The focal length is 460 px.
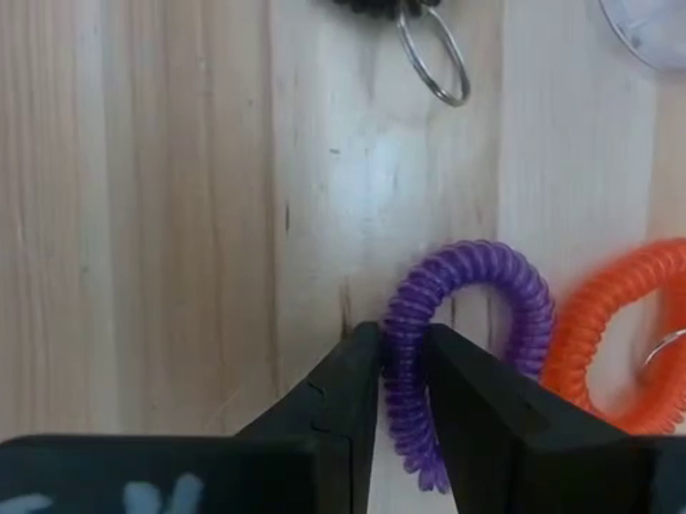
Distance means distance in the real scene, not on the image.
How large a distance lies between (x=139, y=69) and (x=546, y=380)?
4.60 inches

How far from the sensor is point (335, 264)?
0.347 feet

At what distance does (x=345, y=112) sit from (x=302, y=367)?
5.9 centimetres

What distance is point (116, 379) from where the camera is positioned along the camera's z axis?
0.328ft

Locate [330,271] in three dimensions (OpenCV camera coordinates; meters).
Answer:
(-0.003, 0.003, 0.106)

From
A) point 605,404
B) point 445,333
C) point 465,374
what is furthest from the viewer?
point 605,404

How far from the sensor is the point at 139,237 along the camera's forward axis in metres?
0.098

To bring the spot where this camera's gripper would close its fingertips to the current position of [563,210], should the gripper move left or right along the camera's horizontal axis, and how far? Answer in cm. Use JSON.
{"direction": "right", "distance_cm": 4.2}

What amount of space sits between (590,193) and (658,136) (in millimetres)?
24

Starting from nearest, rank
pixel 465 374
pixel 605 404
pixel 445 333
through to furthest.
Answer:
pixel 465 374, pixel 445 333, pixel 605 404

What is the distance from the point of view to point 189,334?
0.102m

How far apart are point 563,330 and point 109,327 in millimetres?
106

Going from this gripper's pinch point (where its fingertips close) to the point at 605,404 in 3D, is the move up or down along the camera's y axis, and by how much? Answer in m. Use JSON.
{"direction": "down", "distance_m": 0.020}

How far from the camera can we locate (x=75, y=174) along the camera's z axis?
0.095 metres

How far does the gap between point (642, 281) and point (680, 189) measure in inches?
1.16

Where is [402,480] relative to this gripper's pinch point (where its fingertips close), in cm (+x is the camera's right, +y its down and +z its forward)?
(0.1, 3.7, 0.6)

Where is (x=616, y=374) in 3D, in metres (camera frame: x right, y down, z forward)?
(0.073, 0.031, 0.121)

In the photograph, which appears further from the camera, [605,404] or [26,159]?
[605,404]

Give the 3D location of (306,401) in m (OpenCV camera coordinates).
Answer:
(-0.005, 0.021, 0.067)

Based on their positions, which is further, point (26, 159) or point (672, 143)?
point (672, 143)

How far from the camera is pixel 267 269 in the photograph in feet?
0.339

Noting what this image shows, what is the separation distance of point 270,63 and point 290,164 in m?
0.022

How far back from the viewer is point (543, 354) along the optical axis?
111mm

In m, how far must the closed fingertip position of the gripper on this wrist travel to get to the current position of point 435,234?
0.026

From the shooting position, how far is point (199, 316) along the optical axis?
0.102 meters

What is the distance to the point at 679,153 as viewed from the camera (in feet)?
0.389
